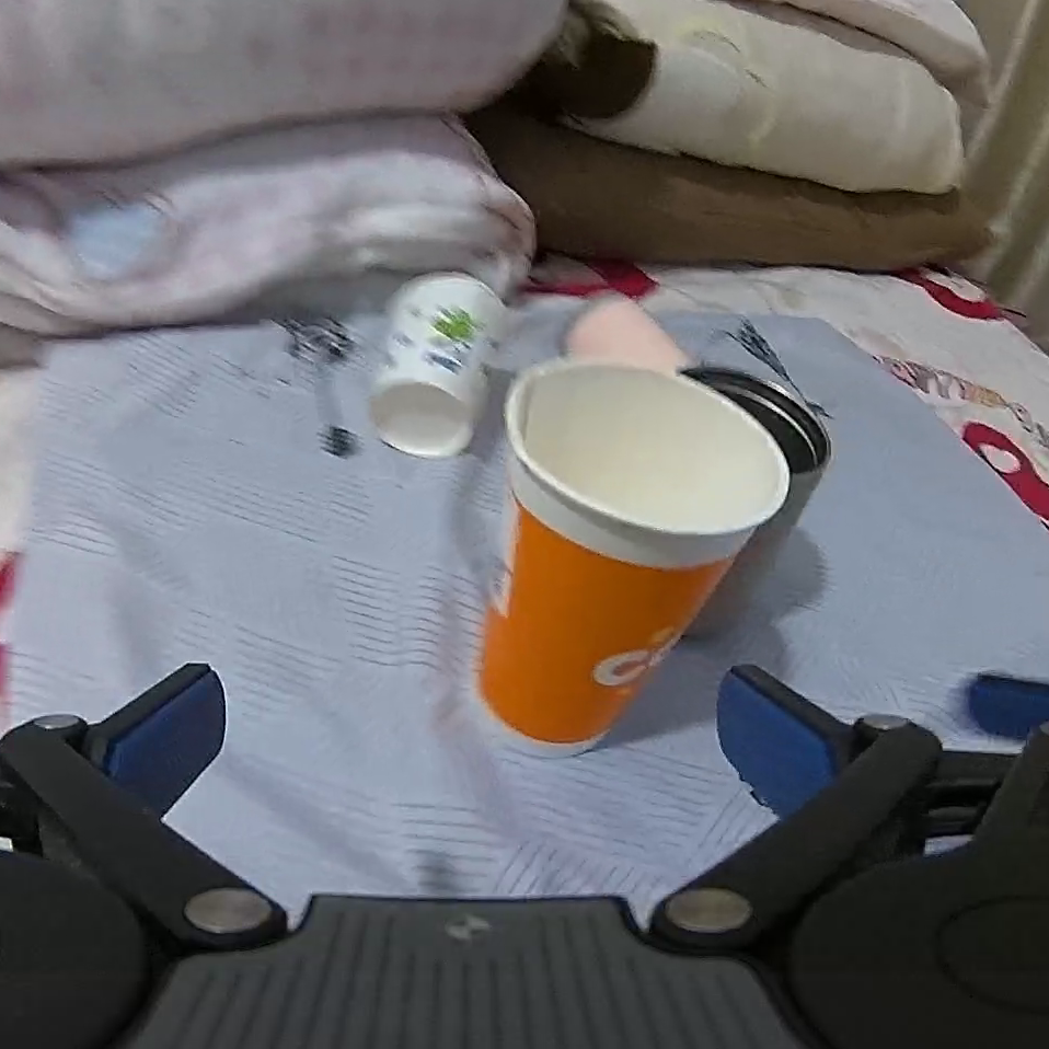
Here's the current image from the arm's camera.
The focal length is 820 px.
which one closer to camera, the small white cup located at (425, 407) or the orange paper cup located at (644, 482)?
The orange paper cup.
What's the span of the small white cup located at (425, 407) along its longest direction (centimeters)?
Approximately 10.1 cm.
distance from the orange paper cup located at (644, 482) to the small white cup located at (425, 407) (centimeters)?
Approximately 15.6 cm.
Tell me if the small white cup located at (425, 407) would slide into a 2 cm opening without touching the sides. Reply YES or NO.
NO.
